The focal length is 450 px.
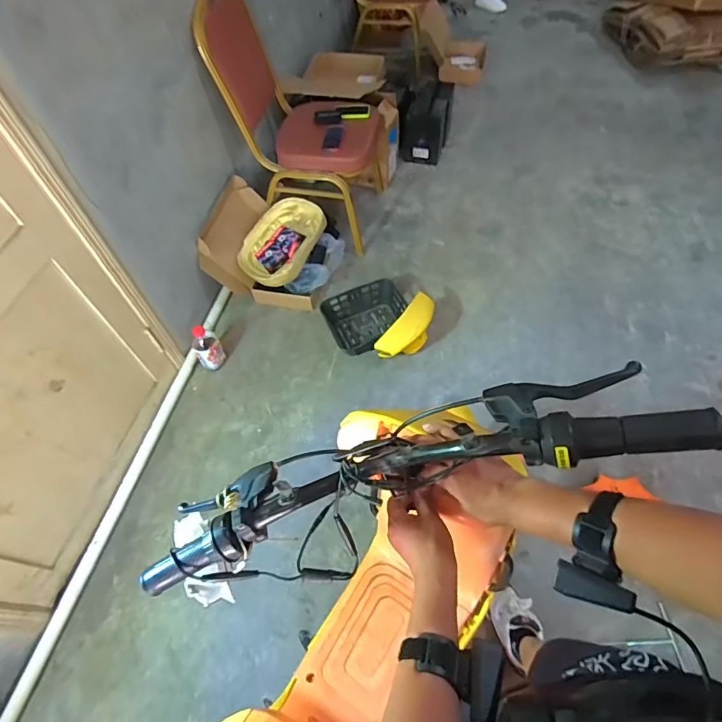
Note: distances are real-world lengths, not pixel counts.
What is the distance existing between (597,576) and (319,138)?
5.442 ft

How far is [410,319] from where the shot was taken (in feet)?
5.49

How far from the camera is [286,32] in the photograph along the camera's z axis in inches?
83.95

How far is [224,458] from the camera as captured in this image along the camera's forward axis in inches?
59.73

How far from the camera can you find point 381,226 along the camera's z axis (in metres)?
2.16

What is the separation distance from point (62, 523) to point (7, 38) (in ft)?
3.80

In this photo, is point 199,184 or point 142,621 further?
point 199,184

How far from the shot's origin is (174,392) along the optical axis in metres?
1.62

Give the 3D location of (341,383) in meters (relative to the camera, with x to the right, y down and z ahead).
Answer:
(-0.072, 0.083, 1.650)

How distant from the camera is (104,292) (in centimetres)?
126.6

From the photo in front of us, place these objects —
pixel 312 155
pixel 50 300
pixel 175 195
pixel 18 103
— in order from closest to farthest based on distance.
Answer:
pixel 18 103 → pixel 50 300 → pixel 175 195 → pixel 312 155

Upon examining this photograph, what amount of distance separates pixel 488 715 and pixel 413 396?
1238mm

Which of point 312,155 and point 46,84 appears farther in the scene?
point 312,155

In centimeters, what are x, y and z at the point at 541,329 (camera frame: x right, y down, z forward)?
(69.9, -12.2, 173.6)

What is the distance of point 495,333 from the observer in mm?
1759

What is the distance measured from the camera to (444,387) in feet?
5.34

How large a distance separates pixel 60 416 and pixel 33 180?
58.8 cm

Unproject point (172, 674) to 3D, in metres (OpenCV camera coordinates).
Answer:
(-0.498, 0.829, 1.184)

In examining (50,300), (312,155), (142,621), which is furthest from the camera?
(312,155)

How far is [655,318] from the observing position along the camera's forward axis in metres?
1.77

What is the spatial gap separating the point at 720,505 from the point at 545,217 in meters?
1.36

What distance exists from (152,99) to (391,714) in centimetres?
154.1

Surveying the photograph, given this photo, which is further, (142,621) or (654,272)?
(654,272)
